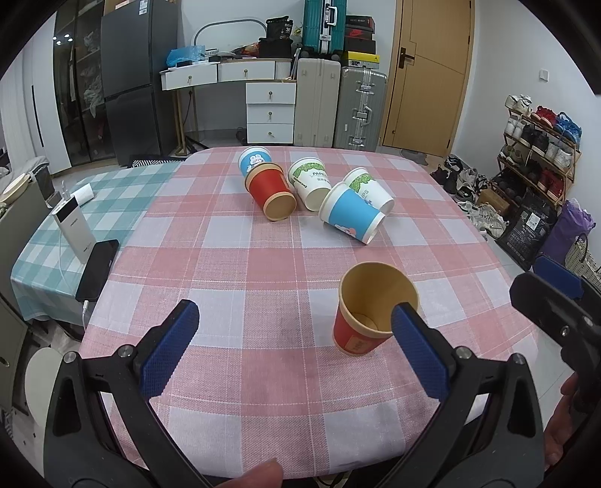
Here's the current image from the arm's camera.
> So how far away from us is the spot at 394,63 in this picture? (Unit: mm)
1805mm
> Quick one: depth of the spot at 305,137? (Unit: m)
1.747m
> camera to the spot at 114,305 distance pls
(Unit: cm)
23.9cm
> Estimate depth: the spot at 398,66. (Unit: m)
1.826m
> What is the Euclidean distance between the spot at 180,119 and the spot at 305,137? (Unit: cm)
116.5cm
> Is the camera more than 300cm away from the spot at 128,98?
no
